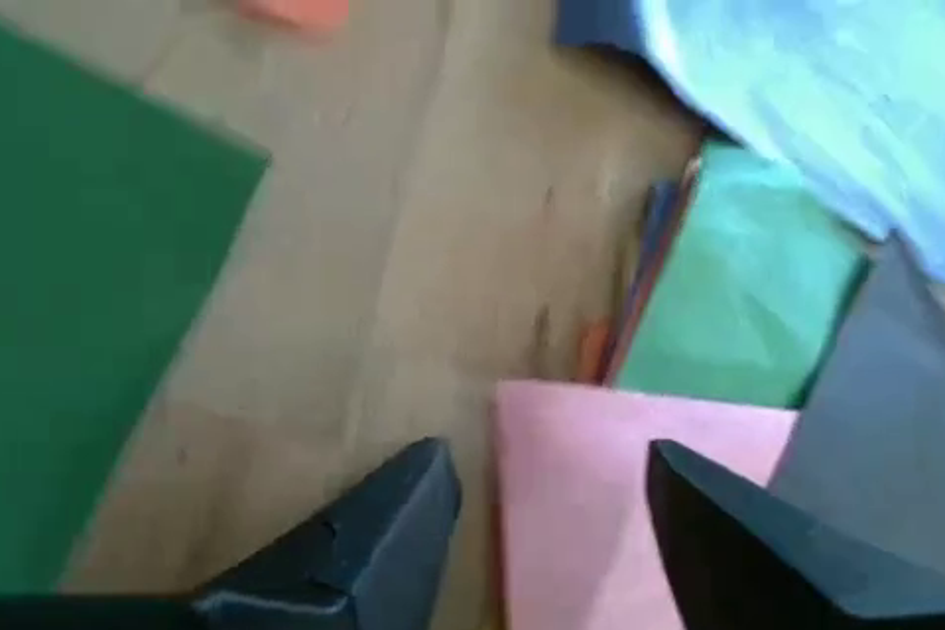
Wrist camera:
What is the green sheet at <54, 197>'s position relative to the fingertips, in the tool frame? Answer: left by 0.066 m, up by 0.046 m, back by 0.013 m
